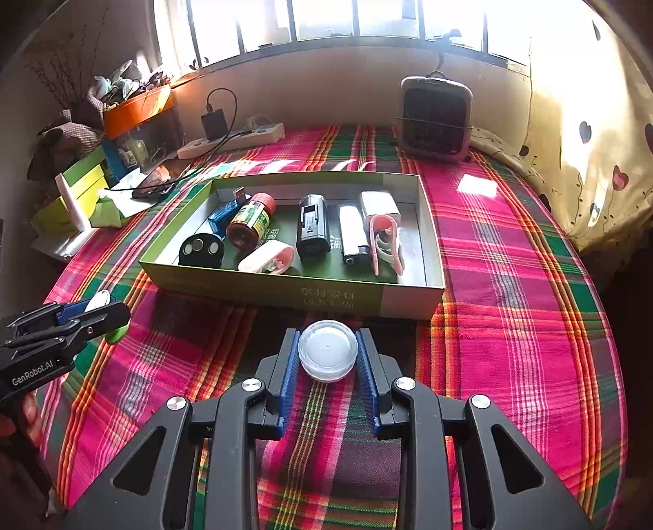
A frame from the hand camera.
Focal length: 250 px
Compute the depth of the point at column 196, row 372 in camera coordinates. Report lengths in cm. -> 14.9 cm
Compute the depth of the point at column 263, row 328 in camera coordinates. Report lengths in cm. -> 17.1 cm
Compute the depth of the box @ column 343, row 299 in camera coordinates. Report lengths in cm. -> 15.8 cm
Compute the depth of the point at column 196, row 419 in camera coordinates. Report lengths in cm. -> 6.3 cm
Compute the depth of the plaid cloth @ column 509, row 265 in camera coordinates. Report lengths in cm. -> 18.5 cm
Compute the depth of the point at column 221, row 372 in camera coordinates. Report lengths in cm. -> 15.0 cm
